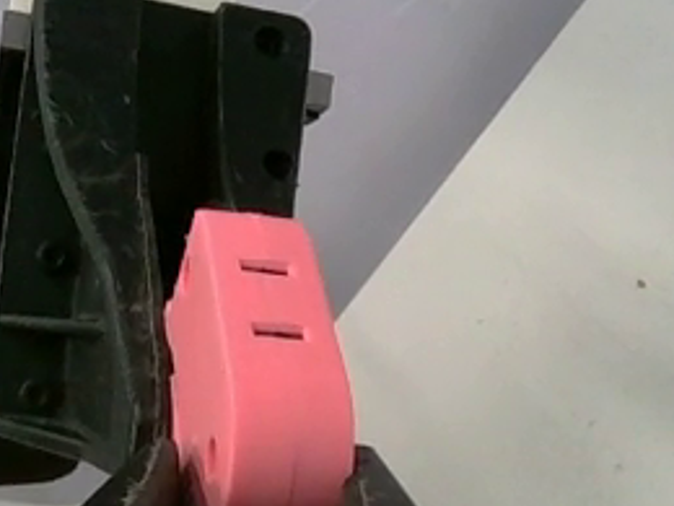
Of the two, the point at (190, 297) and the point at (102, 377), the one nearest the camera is the point at (190, 297).
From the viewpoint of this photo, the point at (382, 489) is 12 cm away.
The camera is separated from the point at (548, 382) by 55 cm.
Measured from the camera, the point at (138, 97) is 22 cm away.
